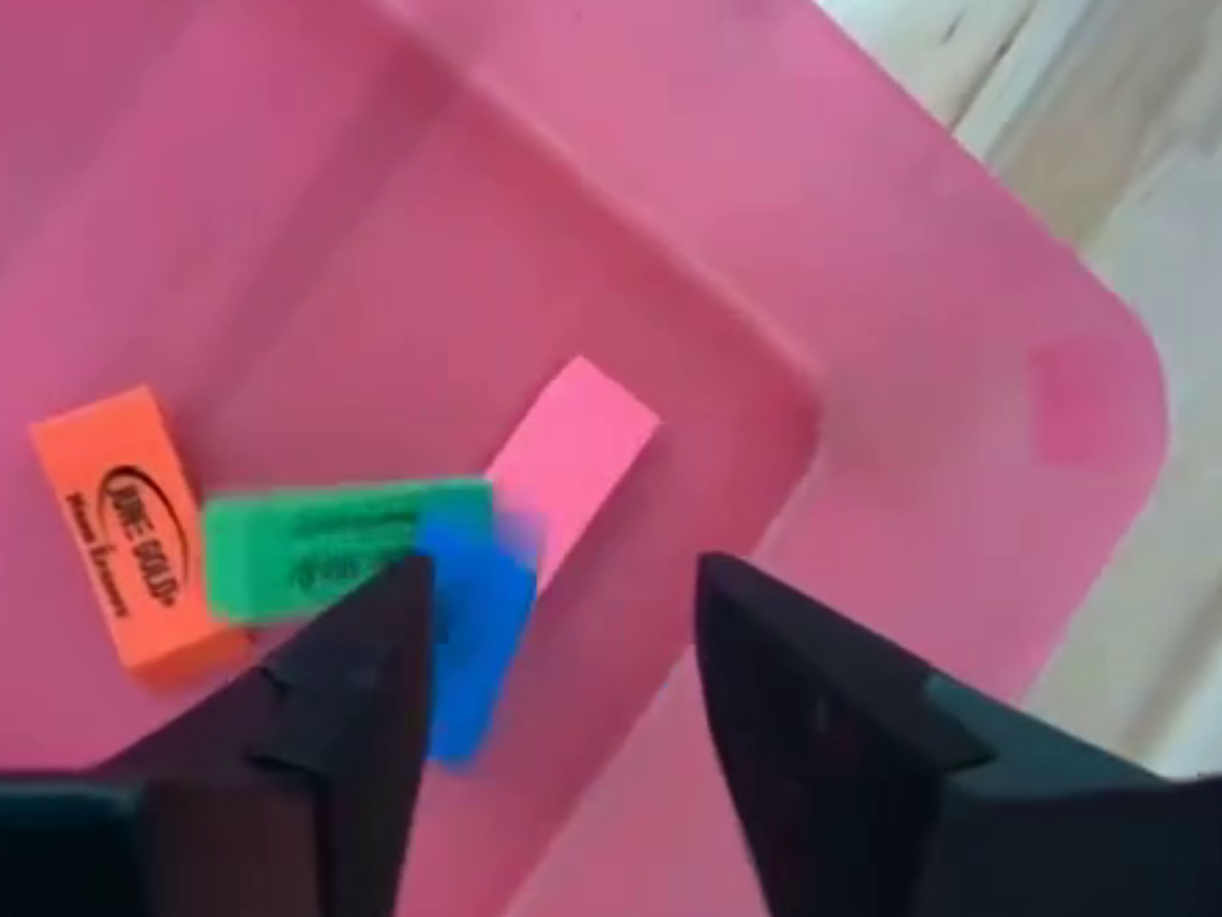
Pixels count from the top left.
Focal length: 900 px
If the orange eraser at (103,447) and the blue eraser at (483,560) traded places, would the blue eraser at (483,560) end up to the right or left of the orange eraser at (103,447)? Left
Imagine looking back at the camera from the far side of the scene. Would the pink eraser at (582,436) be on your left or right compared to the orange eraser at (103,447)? Left
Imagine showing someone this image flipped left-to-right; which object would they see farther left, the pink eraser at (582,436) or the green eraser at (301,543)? The pink eraser
